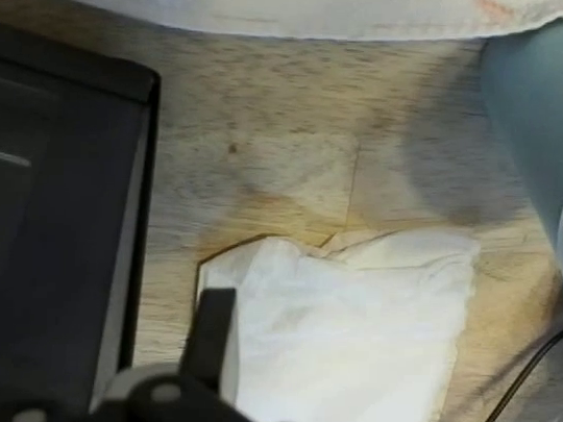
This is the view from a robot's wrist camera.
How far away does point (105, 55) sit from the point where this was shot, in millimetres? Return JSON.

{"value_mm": 297}

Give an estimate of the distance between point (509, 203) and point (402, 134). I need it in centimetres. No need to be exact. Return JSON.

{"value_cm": 7}

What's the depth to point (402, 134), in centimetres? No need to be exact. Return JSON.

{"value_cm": 36}

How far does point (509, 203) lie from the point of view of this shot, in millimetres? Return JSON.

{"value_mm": 383}

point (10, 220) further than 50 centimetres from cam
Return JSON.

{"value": false}

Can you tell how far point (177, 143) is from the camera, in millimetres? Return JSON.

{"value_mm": 347}

